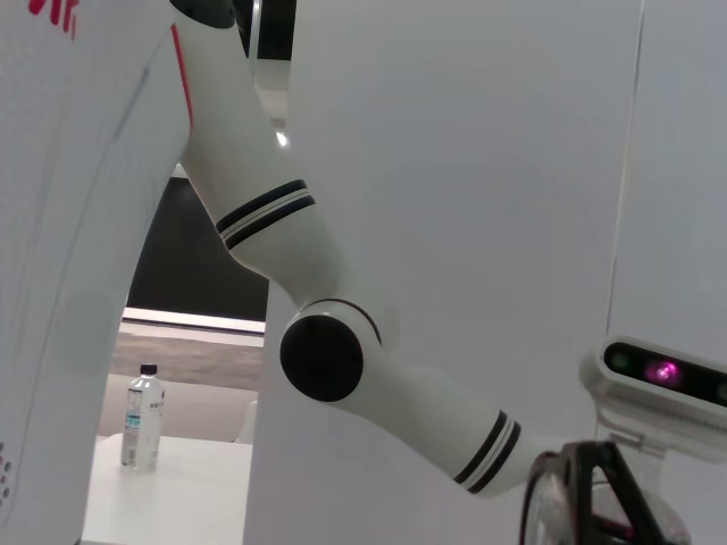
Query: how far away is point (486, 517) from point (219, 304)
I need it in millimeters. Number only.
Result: 3254
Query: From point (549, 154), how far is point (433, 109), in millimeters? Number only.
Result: 126
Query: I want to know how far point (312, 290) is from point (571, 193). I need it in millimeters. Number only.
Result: 343
